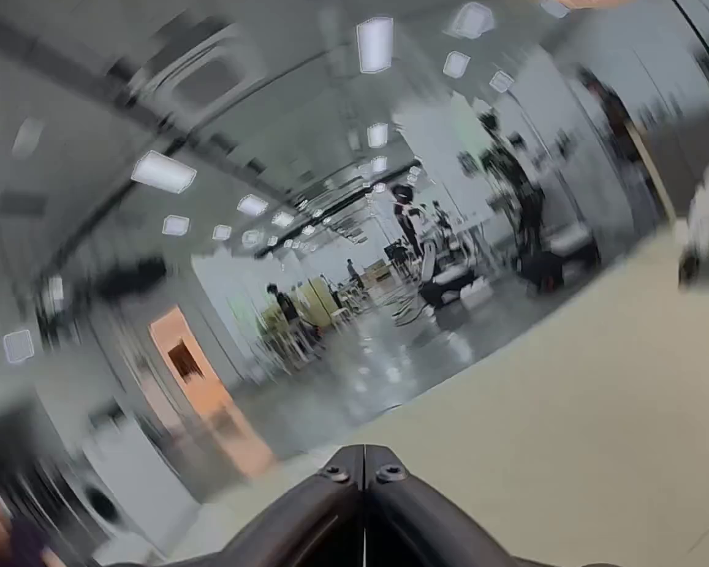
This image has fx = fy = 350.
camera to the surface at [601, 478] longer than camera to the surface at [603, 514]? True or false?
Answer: true
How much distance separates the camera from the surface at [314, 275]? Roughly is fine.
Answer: about 193 inches
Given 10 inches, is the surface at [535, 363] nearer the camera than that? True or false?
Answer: false
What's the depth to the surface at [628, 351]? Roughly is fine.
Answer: about 19 inches
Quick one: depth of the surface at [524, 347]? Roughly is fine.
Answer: about 32 inches
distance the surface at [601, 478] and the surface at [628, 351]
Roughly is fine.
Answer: about 11 inches
